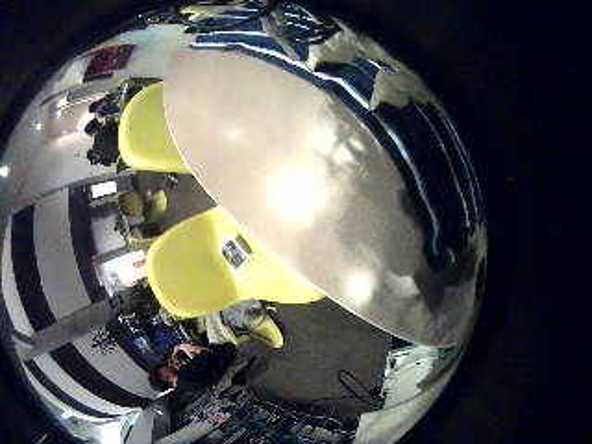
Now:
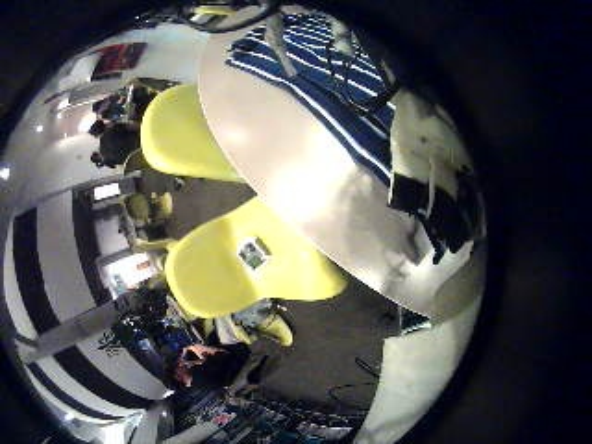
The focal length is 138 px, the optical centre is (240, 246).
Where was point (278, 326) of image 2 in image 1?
[267, 327]
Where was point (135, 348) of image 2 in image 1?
[130, 346]
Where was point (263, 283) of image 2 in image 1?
[245, 283]
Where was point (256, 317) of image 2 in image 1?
[244, 317]
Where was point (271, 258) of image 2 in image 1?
[252, 256]
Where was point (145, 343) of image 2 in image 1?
[141, 341]
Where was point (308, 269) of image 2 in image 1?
[289, 269]
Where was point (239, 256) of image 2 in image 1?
[222, 254]
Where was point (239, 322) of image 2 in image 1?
[227, 322]
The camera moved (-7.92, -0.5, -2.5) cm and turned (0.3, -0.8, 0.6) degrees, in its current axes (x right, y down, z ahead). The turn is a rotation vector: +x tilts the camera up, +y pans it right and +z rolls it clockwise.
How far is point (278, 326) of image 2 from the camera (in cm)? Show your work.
Match in image 1: (267, 327)
Lens distortion: too large to triangulate
Depth by eye ≈ 121.4 cm
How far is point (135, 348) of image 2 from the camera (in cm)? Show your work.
Match in image 1: (130, 346)
Lens distortion: too large to triangulate
Depth by eye ≈ 398.3 cm
